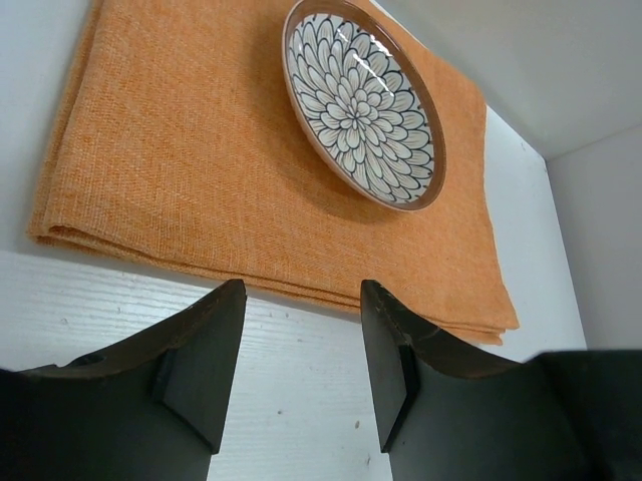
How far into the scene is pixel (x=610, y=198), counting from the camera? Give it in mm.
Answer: 733
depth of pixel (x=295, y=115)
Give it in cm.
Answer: 31.9
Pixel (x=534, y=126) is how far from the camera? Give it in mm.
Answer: 727
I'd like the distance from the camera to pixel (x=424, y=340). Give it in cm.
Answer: 8.7
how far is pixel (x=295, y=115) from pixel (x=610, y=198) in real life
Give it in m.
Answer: 0.700
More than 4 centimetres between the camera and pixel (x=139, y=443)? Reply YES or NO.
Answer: YES
